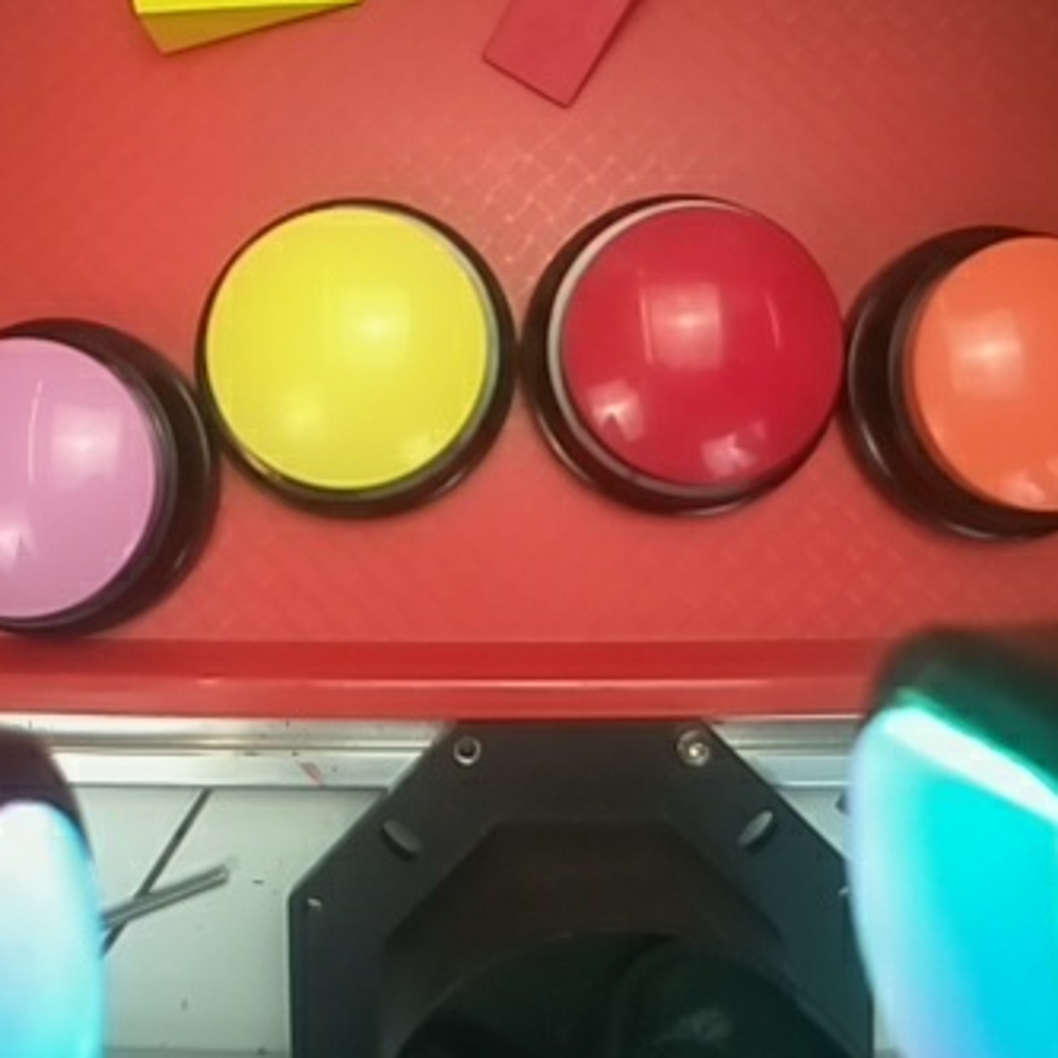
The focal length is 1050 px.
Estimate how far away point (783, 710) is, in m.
0.280
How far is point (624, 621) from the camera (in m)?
0.292
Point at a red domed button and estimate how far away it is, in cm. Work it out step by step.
Location: (697, 347)
Edges: (544, 355), (843, 355)
Size in the image = 843 − 544 = 299 px
Real size ≈ 7.6 cm
Depth = focal length × real size / size in the image = 1050 × 7.6 / 299 = 26.7 cm
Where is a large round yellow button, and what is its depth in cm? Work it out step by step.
Location: (351, 347)
Edges: (198, 359), (509, 359)
Size in the image = 509 − 198 = 311 px
Real size ≈ 7.9 cm
Depth = focal length × real size / size in the image = 1050 × 7.9 / 311 = 26.7 cm
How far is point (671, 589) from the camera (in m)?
0.293
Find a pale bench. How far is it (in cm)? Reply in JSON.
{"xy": [189, 849], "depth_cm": 29.1}
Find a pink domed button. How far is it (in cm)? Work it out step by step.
Location: (30, 478)
Edges: (50, 325), (50, 627)
Size in the image = 627 − 325 = 302 px
Real size ≈ 7.6 cm
Depth = focal length × real size / size in the image = 1050 × 7.6 / 302 = 26.4 cm
